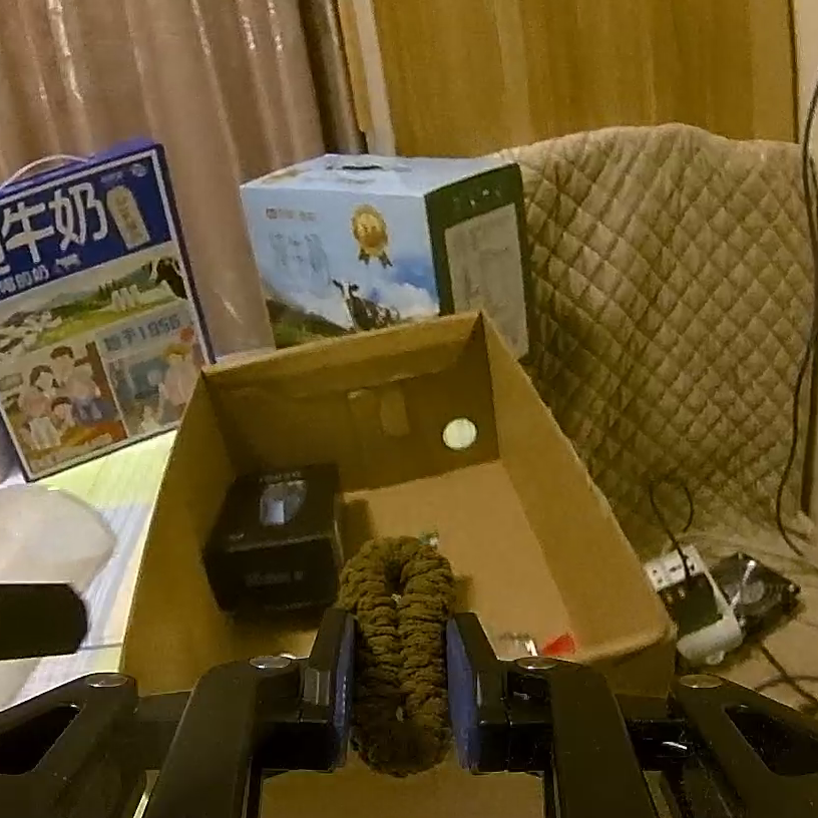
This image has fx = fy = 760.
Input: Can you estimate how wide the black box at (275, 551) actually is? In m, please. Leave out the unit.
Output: 0.082
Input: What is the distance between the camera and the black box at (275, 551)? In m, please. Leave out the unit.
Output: 0.441
